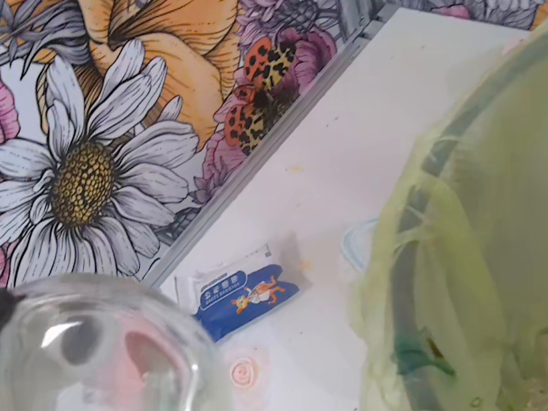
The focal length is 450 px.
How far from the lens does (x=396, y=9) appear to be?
66.9 centimetres

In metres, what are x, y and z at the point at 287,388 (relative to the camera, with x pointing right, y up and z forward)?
(0.013, -0.171, 0.428)

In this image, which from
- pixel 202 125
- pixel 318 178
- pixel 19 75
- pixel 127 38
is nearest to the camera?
pixel 19 75

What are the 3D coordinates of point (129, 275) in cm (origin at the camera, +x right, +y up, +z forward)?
(-20.2, -9.3, 60.3)

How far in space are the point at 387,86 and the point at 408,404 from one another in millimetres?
506

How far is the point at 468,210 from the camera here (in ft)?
0.64

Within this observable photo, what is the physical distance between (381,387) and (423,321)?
26mm

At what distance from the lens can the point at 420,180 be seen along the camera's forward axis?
18.4 centimetres

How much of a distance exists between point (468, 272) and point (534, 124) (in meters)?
0.06

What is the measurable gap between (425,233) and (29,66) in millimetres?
419

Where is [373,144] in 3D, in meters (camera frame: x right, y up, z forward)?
(0.111, 0.060, 0.559)

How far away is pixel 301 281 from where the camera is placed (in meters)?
0.49

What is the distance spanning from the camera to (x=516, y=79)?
7.79 inches

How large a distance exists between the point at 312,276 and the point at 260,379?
11.7cm

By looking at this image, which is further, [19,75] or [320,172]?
[320,172]

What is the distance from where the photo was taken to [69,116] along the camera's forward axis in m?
0.48

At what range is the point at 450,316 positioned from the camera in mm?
175

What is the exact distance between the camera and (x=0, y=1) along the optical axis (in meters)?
0.41

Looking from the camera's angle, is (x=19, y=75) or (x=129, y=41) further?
(x=129, y=41)

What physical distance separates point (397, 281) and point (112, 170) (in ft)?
1.46

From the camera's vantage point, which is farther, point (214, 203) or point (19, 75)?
point (214, 203)

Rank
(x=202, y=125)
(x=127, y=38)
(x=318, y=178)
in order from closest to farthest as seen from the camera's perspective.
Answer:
(x=127, y=38) < (x=318, y=178) < (x=202, y=125)

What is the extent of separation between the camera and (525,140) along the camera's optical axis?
0.674ft
